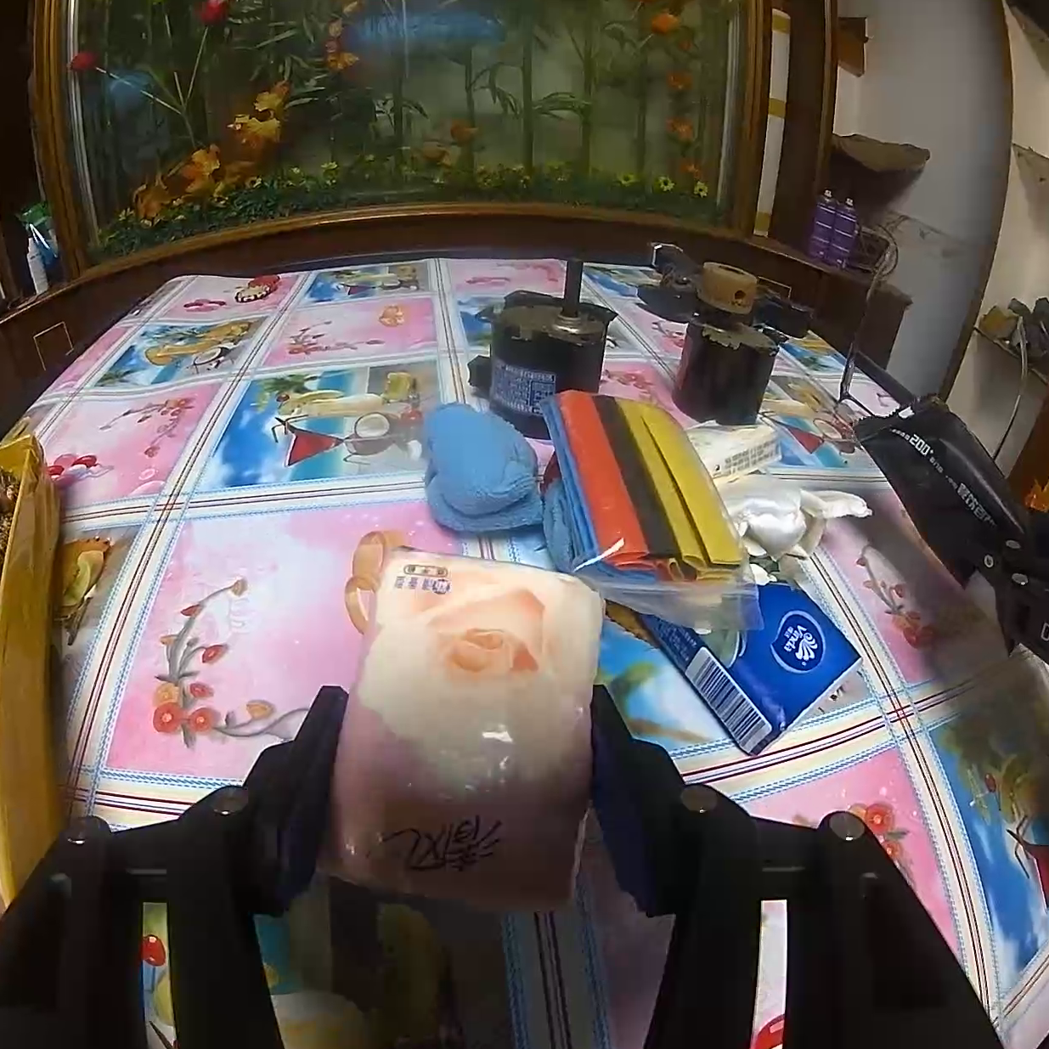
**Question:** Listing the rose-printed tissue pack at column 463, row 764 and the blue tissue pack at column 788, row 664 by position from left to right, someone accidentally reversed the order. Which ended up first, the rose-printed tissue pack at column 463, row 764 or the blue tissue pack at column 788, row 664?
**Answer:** the blue tissue pack

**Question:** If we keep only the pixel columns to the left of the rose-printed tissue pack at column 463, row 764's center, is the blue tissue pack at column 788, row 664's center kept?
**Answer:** no

